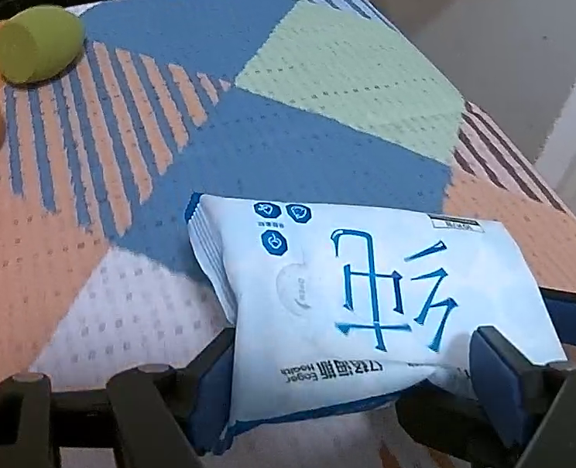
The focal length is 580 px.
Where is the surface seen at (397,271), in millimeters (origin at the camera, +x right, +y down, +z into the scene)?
(31, 11, 165)

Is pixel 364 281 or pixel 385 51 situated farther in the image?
pixel 385 51

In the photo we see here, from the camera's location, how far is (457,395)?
0.478 feet

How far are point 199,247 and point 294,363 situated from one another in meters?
0.05

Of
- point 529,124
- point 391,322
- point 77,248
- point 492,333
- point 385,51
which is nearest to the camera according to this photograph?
point 492,333

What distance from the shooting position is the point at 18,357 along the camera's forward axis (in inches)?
7.44

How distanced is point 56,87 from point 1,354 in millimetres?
157

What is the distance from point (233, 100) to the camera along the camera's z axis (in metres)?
0.29

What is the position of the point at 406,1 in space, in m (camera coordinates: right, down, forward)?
(0.219, -0.443, 1.020)

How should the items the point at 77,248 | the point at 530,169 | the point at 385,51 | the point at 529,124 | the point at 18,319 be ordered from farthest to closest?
the point at 529,124
the point at 385,51
the point at 530,169
the point at 77,248
the point at 18,319

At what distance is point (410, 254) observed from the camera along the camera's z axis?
169 mm

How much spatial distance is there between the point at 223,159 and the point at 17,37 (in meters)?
0.13

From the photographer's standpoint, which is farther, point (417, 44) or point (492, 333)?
point (417, 44)

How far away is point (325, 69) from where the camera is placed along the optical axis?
1.056 ft

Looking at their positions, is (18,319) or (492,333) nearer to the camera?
(492,333)

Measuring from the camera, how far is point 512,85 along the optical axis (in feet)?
2.70

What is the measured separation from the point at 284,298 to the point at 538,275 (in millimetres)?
142

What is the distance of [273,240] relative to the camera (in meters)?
0.16

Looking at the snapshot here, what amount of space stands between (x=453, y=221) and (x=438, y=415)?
6.9cm

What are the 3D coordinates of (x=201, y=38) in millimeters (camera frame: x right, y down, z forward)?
(-53, -116, 330)

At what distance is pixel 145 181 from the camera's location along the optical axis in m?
0.25

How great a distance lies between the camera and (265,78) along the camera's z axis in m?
0.31

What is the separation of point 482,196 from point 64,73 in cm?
23.1
